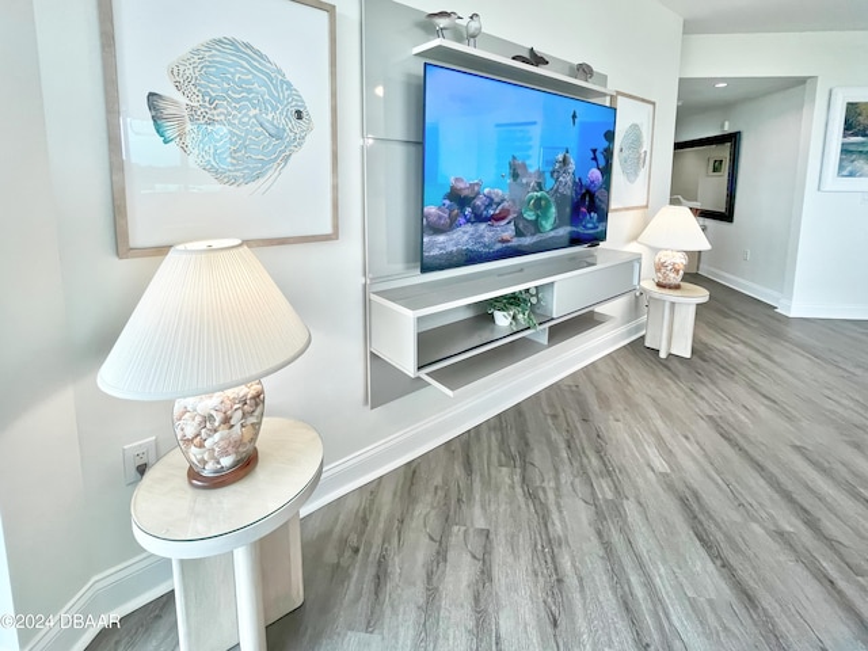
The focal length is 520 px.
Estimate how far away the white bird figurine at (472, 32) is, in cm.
210.7
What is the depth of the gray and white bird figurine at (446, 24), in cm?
198.2
